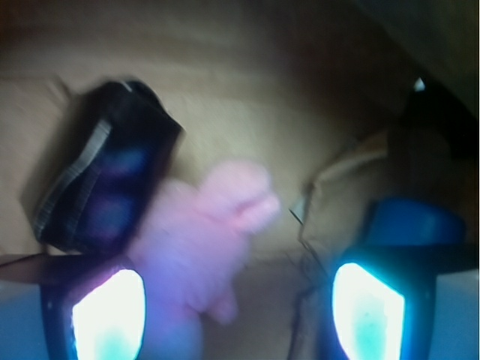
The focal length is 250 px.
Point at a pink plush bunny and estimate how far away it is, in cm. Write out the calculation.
Pixel: (190, 247)
Opposite edges: (137, 235), (234, 275)
Span in pixels = √((234 − 137)² + (275 − 235)²) = 105 px
Physical span ≈ 3.5 cm
Depth = focal length × physical span ÷ span in pixels = 250 × 3.5 ÷ 105 = 8.3 cm
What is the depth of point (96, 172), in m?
0.061
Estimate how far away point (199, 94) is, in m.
0.103
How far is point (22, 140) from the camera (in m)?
0.093
